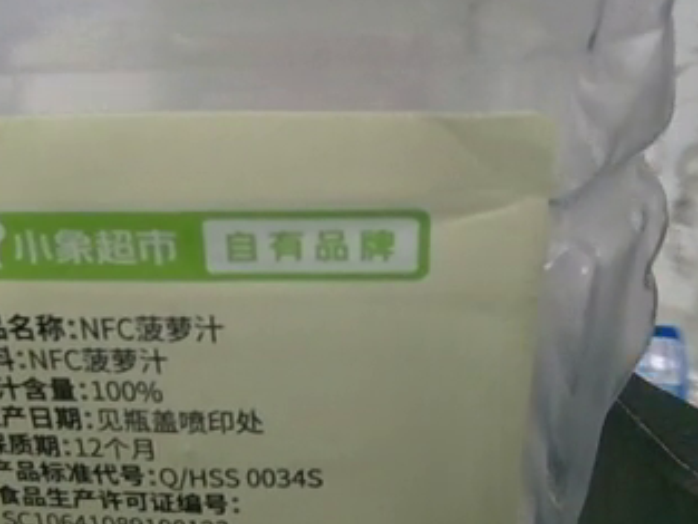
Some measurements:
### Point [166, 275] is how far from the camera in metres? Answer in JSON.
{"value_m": 0.062}

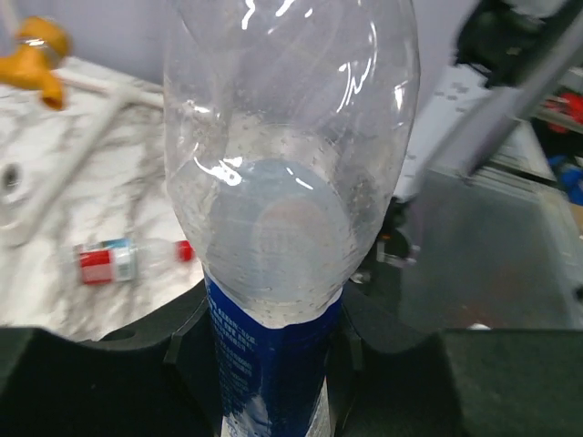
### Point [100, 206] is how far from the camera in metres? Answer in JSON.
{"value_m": 0.573}

